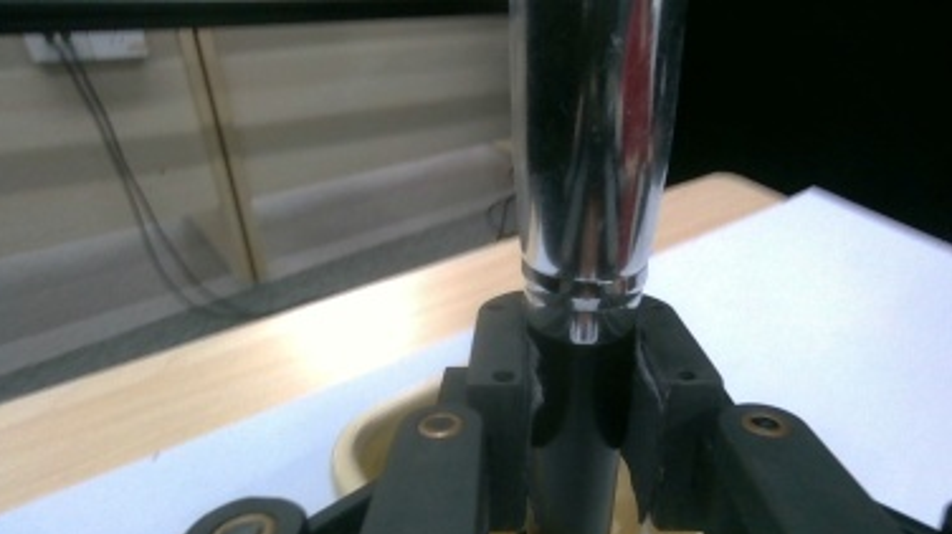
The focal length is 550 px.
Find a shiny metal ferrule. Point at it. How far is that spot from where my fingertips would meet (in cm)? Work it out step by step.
Where the fingertips would meet: pixel (567, 340), depth ≈ 11.4 cm
Shiny metal ferrule: pixel (596, 46), depth ≈ 6.3 cm
Forward = object depth - fingertip depth = 6.3 - 11.4 = -5.1 cm
Right of the fingertips ≈ -0.1 cm
Down from the fingertips ≈ -3.7 cm
Total distance = √(forward² + right² + down²) = √((-5.1)² + (-0.1)² + (-3.7)²) = 6.3 cm
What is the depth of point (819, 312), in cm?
38.9
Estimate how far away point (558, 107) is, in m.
0.07
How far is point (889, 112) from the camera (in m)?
0.92
